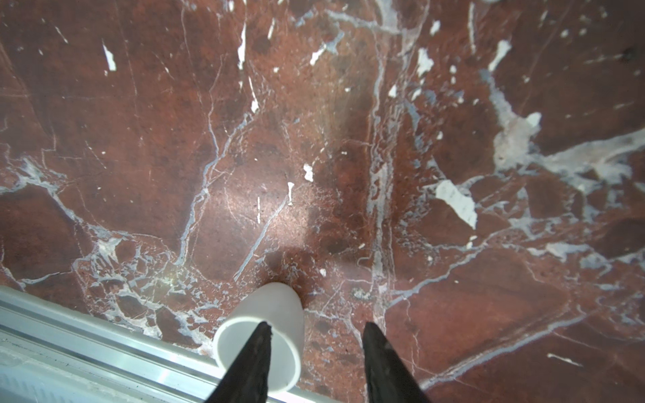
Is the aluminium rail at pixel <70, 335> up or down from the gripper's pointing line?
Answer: down
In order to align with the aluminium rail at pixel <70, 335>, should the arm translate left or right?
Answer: left
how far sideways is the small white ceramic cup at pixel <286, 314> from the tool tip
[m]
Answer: left by 0.013 m
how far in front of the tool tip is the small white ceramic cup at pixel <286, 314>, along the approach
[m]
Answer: 0.016 m
